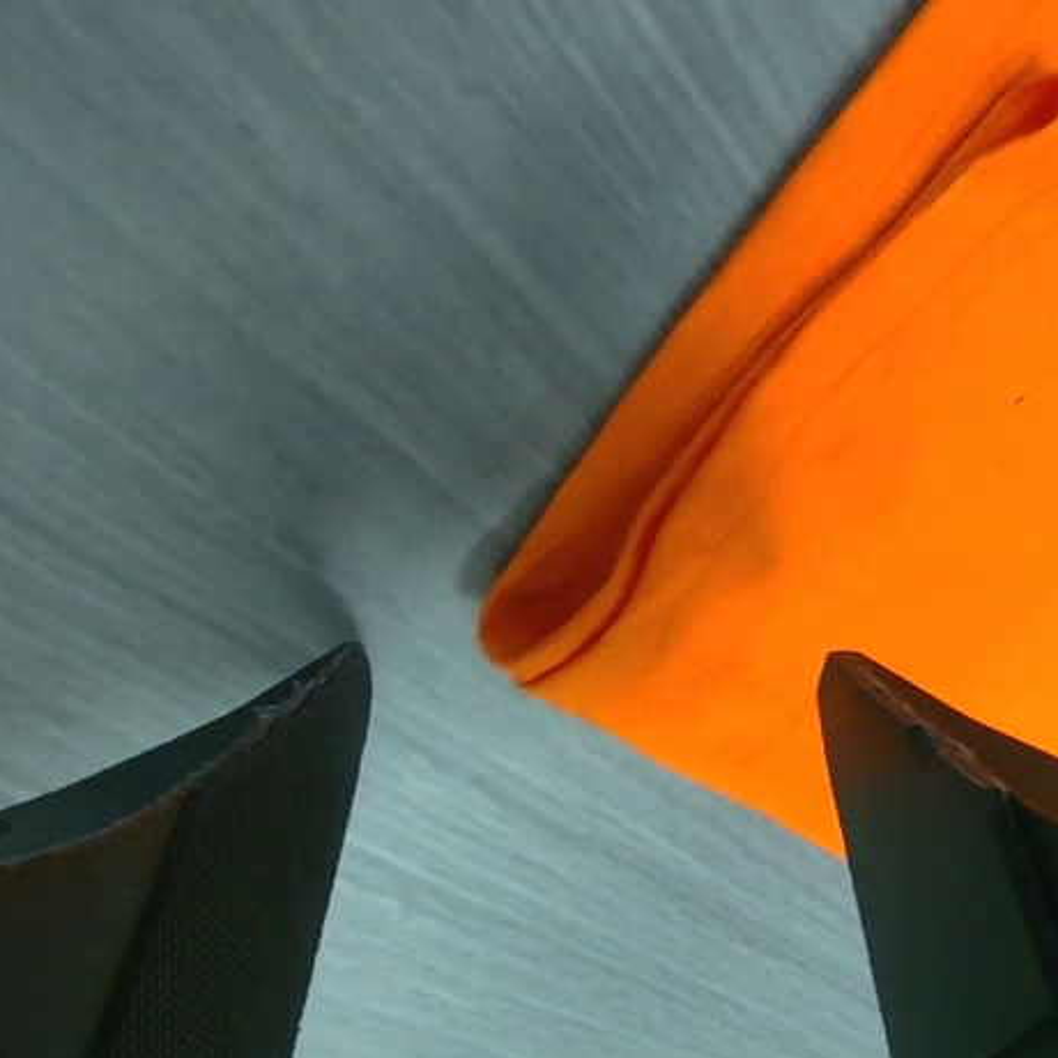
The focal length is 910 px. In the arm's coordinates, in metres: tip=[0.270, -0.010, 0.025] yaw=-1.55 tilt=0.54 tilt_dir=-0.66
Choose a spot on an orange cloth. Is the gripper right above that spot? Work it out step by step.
Orange cloth: at (999, 419)
Spot straight below the gripper: (578, 634)
Gap right in the picture ≈ 0.087 m
Gap up in the picture ≈ 0.029 m
Picture right, in the arm's axes = (cos(yaw), sin(yaw)) = (cos(-1.55), sin(-1.55)) = (0.021, -1.000)
Picture up, in the arm's axes = (-sin(yaw), cos(yaw)) = (1.000, 0.021)
Move = gap right × picture right + gap up × picture up = 0.087 × (0.021, -1.000) + 0.029 × (1.000, 0.021) = (0.031, -0.086) m
Target = tip + move = (0.270, -0.010) + (0.031, -0.086) = (0.301, -0.096) m
Length of the move = √(0.031² + (-0.086)²) = 0.091 m
Lined up (within 0.02 m)? 0.091 ≥ 0.02, so no
